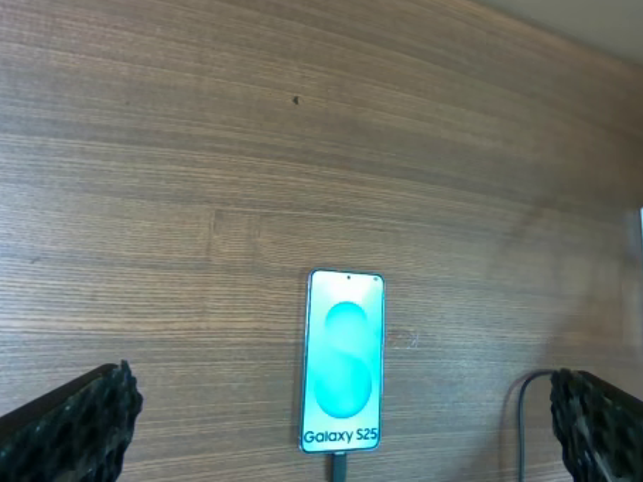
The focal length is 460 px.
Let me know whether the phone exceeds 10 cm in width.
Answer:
No.
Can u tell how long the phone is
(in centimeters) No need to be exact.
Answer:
14
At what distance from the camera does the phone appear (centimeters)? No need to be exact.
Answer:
39
